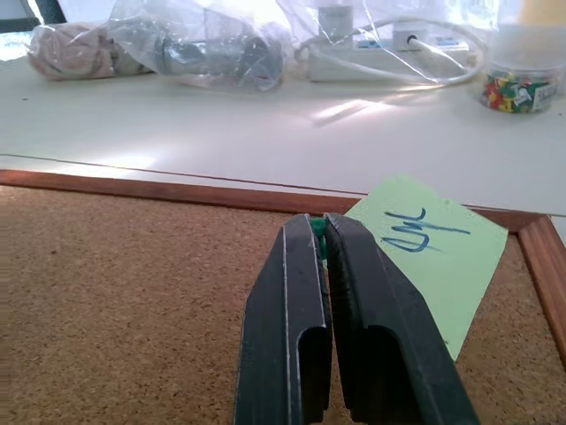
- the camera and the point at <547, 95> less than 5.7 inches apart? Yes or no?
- No
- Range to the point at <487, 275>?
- 6.2 inches
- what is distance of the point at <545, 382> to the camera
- 4.7 inches
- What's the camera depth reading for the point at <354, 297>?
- 2.6 inches
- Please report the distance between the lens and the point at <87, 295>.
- 6.7 inches
